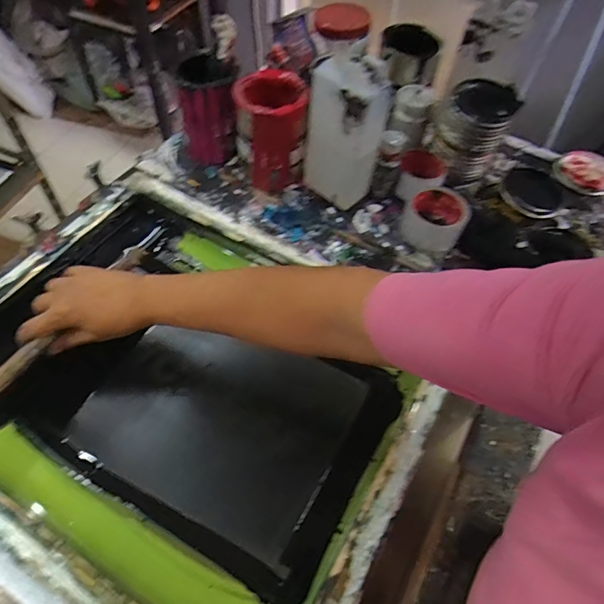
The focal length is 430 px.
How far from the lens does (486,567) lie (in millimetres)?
377

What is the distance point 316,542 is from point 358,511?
60 mm

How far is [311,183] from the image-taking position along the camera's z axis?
716 mm

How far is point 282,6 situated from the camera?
78.32 inches

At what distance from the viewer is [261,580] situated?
1.386 feet

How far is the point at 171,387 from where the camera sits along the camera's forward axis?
0.530m

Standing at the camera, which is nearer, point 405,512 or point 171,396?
point 171,396

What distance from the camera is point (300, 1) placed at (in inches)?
79.23

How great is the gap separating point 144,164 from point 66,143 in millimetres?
1634

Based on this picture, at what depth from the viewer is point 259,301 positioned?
40.9 cm

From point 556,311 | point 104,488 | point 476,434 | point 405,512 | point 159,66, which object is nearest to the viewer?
point 556,311

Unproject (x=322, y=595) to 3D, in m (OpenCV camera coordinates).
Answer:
(0.018, 0.267, 0.388)

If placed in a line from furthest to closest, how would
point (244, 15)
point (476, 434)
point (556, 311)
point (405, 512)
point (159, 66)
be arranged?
point (244, 15)
point (159, 66)
point (405, 512)
point (476, 434)
point (556, 311)

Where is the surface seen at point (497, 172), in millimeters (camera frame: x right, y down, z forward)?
(368, -244, 803)

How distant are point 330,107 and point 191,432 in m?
0.459

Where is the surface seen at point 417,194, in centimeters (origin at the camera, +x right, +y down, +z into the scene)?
(18.5, -17.2, 68.4)

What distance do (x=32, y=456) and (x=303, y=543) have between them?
315mm

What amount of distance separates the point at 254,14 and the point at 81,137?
1.010 metres

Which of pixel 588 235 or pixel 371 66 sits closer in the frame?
pixel 371 66

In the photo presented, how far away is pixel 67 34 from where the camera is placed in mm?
1911

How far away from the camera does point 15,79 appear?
1975mm

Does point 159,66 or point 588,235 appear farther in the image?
point 159,66

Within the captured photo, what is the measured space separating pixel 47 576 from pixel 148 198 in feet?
1.606
